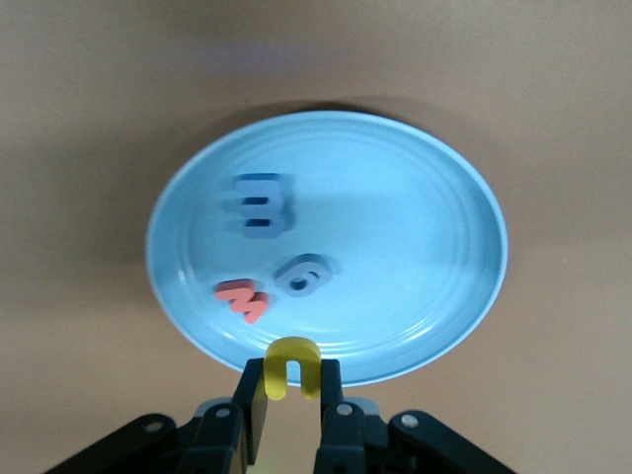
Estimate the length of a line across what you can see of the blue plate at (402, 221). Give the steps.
True size ≈ 18.9 cm
Opposite edges: (151, 219), (505, 271)
Size in the image = √((505 - 151)² + (271 - 219)²) = 358 px
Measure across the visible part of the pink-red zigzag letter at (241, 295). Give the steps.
True size ≈ 3.2 cm
Opposite edges: (224, 281), (262, 312)
Size in the image = √((262 - 224)² + (312 - 281)²) = 49 px
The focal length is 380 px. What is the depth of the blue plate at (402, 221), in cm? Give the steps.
Depth = focal length · true size / size in the image = 380 · 18.9 / 358 = 20.1 cm
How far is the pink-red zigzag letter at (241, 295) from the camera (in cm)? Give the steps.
Depth = focal length · true size / size in the image = 380 · 3.2 / 49 = 24.8 cm
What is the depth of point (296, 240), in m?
0.23
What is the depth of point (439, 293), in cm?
24.0
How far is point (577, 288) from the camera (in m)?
0.25
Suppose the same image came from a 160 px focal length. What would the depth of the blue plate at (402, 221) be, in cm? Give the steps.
Depth = focal length · true size / size in the image = 160 · 18.9 / 358 = 8.4 cm
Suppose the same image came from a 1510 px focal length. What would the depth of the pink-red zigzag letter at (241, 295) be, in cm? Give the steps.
Depth = focal length · true size / size in the image = 1510 · 3.2 / 49 = 98.6 cm
